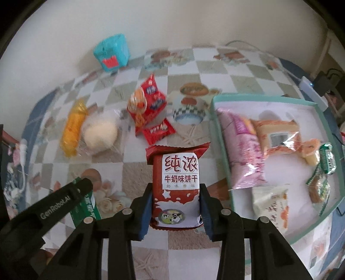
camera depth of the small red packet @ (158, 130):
186 mm
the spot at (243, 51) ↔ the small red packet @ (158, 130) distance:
352 mm
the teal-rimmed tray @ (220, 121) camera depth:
160 mm
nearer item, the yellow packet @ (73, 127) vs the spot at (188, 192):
the spot at (188, 192)
